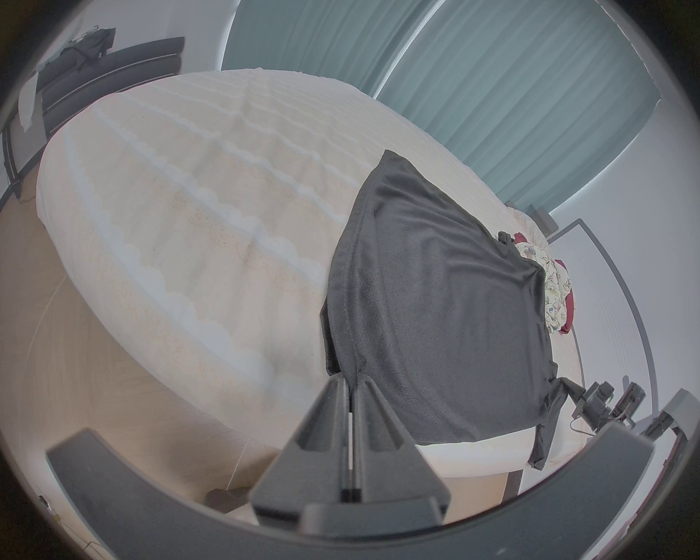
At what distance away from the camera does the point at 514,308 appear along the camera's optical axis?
279 mm

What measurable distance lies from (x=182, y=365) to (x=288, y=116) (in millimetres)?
391

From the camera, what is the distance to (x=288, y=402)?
0.325 feet

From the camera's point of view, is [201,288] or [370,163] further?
[370,163]

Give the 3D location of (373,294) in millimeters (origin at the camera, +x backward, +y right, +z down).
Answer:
(-139, 18, 10)

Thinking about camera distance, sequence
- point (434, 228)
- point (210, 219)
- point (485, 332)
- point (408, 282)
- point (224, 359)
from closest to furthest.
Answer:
point (224, 359)
point (210, 219)
point (408, 282)
point (485, 332)
point (434, 228)

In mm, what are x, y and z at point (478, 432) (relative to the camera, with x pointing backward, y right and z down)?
(-132, 129, 151)

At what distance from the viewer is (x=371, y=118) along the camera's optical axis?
50.3cm

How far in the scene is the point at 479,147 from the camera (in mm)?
1086

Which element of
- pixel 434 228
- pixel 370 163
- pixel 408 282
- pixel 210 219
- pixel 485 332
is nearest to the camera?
pixel 210 219

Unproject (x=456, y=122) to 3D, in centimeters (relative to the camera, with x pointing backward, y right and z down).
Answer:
(-101.9, 78.8, -115.6)

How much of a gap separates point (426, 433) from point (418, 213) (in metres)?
0.257

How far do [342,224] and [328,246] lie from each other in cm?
3.7

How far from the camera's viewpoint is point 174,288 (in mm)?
92

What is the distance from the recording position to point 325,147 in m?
0.253

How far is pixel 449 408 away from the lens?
131 mm

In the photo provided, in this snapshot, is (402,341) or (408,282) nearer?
(402,341)

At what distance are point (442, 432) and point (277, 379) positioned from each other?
0.135 metres

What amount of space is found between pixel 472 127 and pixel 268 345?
1.749 meters

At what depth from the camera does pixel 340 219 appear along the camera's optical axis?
0.187 m

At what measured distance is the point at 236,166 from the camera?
0.158m

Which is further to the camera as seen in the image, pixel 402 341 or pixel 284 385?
pixel 402 341

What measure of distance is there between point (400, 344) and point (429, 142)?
3.315ft
